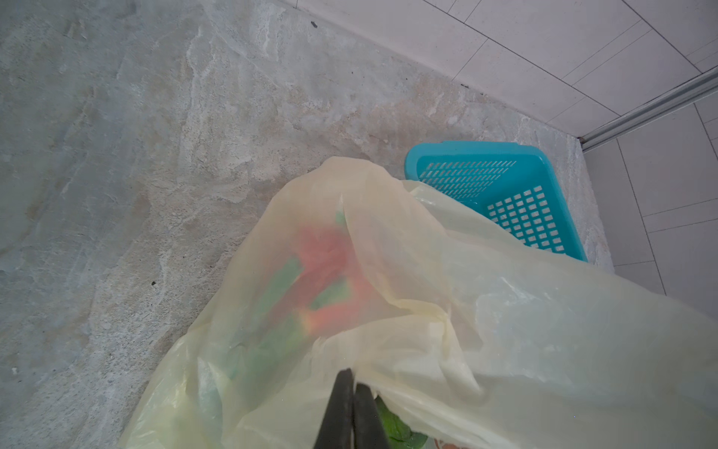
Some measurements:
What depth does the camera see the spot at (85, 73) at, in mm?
That's 243 millimeters.

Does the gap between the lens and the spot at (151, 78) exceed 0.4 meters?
no

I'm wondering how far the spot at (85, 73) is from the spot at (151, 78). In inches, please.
approx 2.0 inches

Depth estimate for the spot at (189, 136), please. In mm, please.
Around 265 millimeters.

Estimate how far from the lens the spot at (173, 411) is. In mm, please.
Depth: 212 millimeters.

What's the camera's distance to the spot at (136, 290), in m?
The camera is 0.220 meters from the spot at (136, 290).

